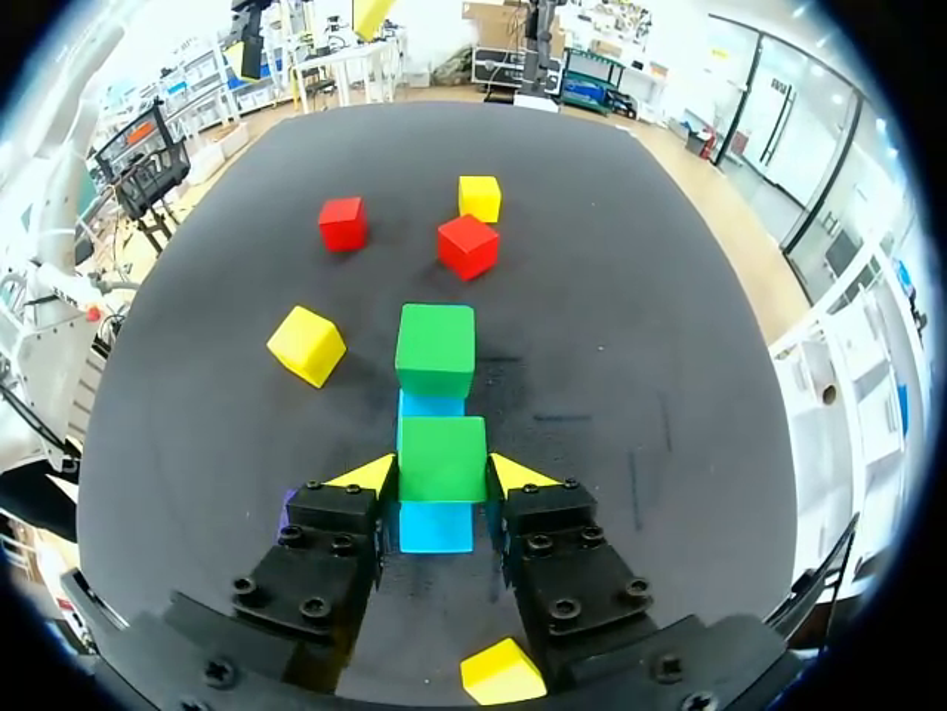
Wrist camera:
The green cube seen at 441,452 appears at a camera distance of 3.8 in.
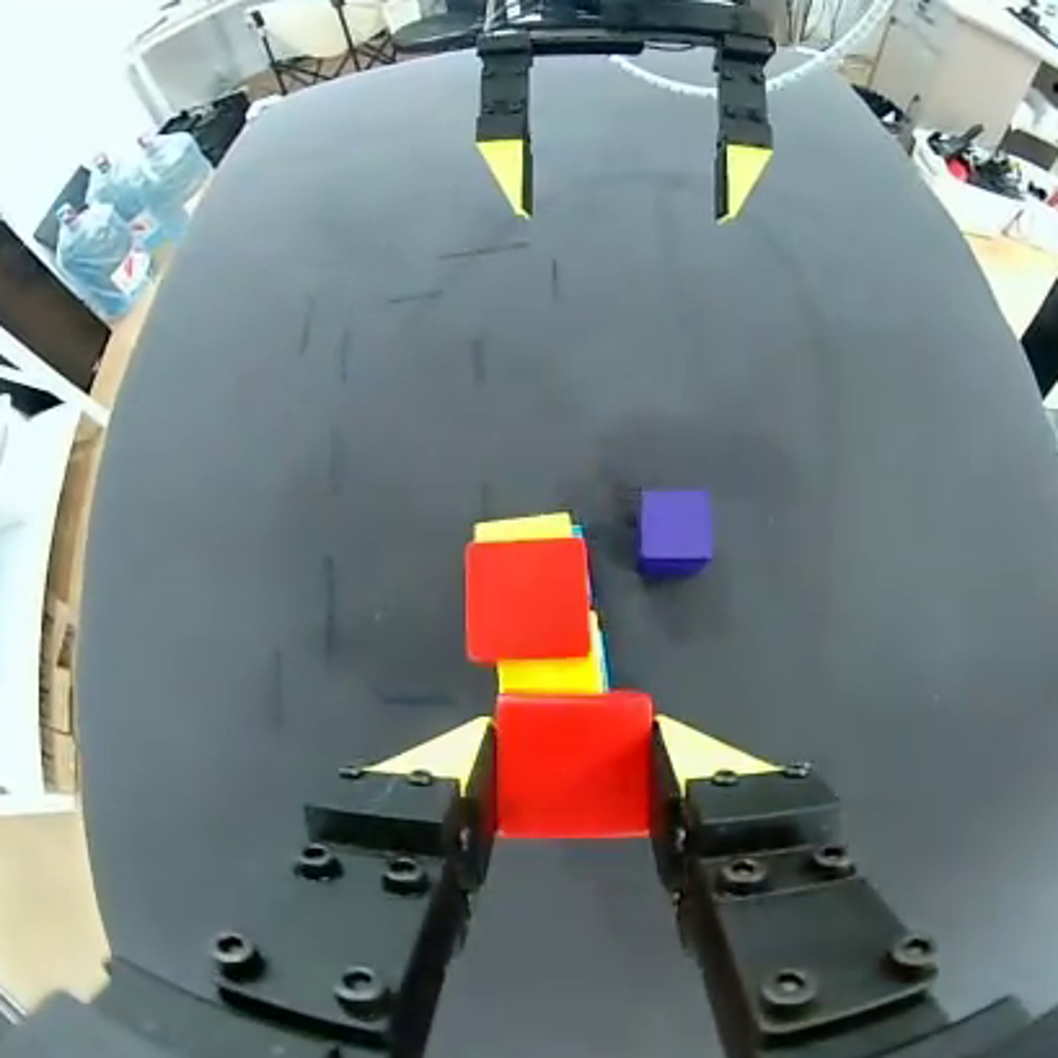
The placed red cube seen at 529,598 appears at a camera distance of 5.2 in.
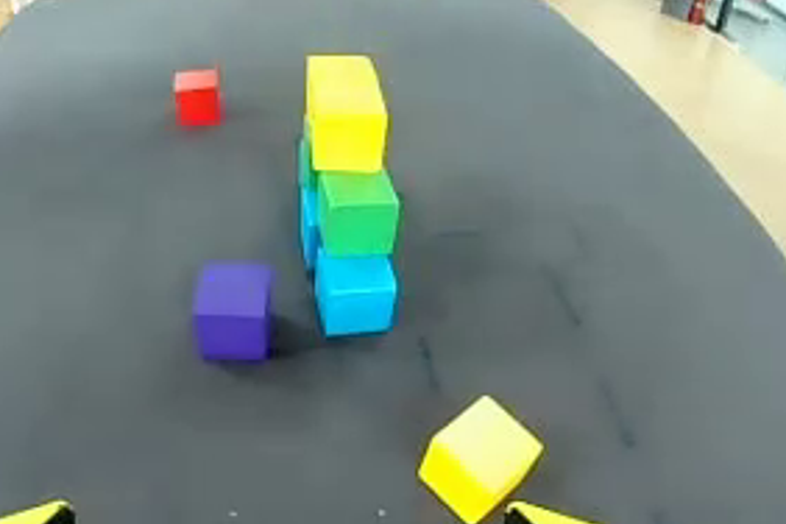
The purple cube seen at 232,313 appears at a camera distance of 9.3 in.
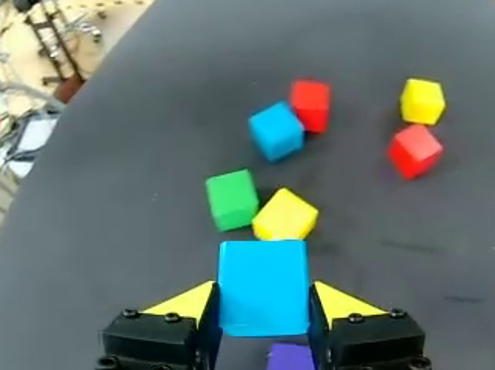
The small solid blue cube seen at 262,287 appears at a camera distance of 3.9 in.
